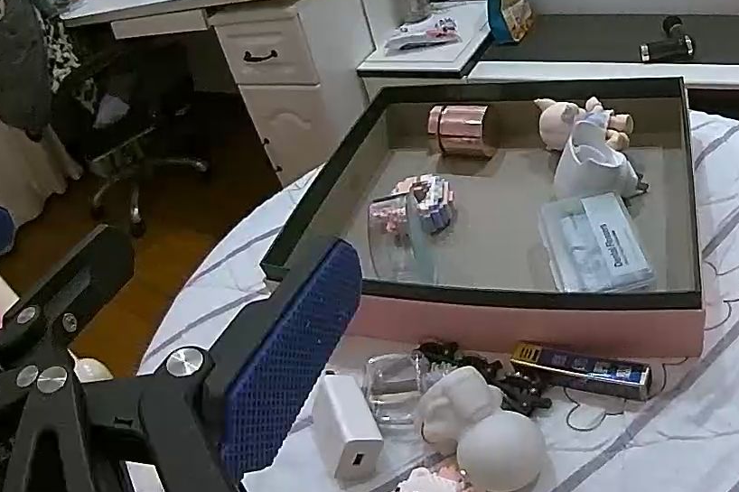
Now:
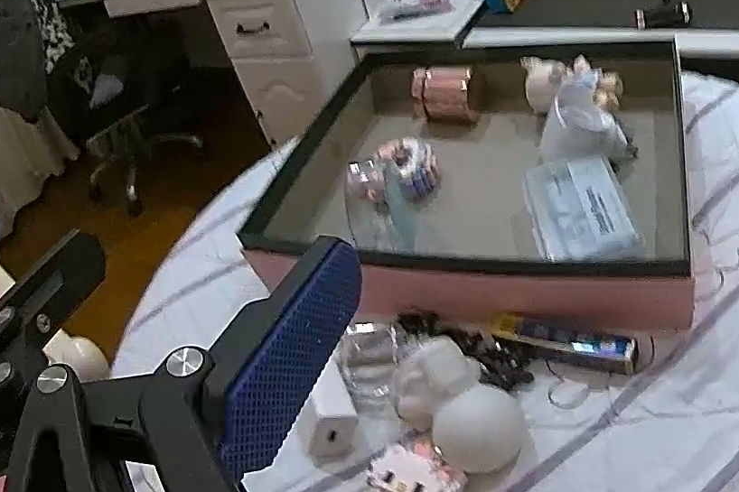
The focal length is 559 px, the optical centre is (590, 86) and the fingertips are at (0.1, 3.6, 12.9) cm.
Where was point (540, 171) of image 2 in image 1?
[555, 207]
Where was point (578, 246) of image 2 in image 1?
[593, 280]
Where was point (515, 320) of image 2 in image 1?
[533, 349]
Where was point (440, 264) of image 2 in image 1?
[459, 296]
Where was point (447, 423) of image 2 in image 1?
[471, 447]
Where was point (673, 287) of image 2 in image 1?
[684, 317]
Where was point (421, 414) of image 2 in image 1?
[446, 439]
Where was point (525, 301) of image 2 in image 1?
[542, 331]
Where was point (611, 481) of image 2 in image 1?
out of view
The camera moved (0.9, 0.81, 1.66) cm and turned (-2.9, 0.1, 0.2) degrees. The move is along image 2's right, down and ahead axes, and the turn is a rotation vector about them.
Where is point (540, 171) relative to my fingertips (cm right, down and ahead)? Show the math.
Match in image 1: (555, 207)
Lens distortion: small
Corrected for the turn = (555, 207) rotated by (2.9, -0.1, -0.2) degrees = (555, 178)
Disparity in x = 555 - 540 = 15 px
Pixels from centre = 555 - 590 = -35 px
Depth = (focal length * move right - pixels from centre * move ahead) / disparity = (559 * 0.9 - (-35) * 1.66) / 15 = (503.1 - (-58.1)) / 15 = 561.2 / 15 = 37.4 cm
Right of the camera = (x - centre x) * depth / focal length = (540 - 590) * 37.4 / 559 = -3.3 cm
Down from the camera = (y - centre y) * depth / focal length = (171 - 86) * 37.4 / 559 = 5.7 cm
From the fingertips = (right, down, depth) - fingertips = (-3.3, 5.7, 37.4) - (0.1, 3.6, 12.9) = (-3.4, 2.1, 24.5) cm
Is that point where the fingertips would close? no
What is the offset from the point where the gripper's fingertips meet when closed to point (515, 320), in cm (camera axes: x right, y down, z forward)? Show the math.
Match in image 1: (533, 349)
Lens distortion: too large to triangulate
Depth by eye ≈ 28.8 cm
Right of the camera ≈ -4.2 cm
Down from the camera ≈ 12.9 cm
From the fingertips = (right, down, depth) - fingertips = (-4.2, 12.9, 28.8) - (0.1, 3.6, 12.9) = (-4.3, 9.3, 15.9) cm
Is that point where the fingertips would close? no
